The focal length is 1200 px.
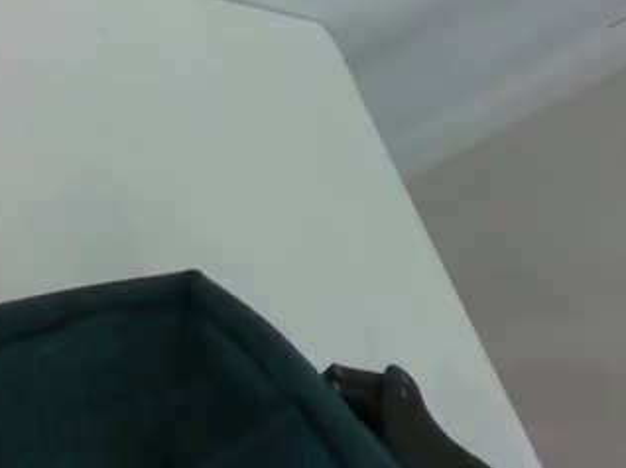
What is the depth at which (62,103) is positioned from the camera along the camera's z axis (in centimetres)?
56.5

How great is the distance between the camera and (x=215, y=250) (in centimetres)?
63.0

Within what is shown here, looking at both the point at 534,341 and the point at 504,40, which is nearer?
the point at 504,40

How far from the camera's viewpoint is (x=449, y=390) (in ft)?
2.700

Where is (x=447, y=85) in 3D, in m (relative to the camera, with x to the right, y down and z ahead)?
(0.143, -0.159, 1.293)

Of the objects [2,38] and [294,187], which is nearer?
[2,38]

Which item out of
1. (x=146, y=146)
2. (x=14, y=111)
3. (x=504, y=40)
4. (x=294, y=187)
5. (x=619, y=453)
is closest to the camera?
(x=14, y=111)

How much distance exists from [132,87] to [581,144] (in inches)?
42.85

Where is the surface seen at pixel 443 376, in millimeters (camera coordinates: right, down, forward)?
(88, 96, 822)

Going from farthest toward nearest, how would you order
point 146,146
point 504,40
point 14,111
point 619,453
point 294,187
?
point 619,453 → point 504,40 → point 294,187 → point 146,146 → point 14,111

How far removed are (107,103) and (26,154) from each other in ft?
0.286

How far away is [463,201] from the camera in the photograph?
1689mm

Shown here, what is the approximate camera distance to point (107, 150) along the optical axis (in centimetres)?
58.1

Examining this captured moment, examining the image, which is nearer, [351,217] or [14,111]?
[14,111]

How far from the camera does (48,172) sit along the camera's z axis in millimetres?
532

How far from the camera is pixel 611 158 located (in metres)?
1.610

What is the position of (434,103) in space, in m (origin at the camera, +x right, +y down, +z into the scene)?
(0.134, -0.146, 1.351)

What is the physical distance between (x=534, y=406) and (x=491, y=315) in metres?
0.137

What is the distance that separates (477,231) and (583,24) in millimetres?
476

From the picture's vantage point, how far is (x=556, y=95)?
157.2 centimetres

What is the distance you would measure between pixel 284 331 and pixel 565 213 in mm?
1050

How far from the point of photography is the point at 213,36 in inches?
29.35

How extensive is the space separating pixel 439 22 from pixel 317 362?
458 millimetres
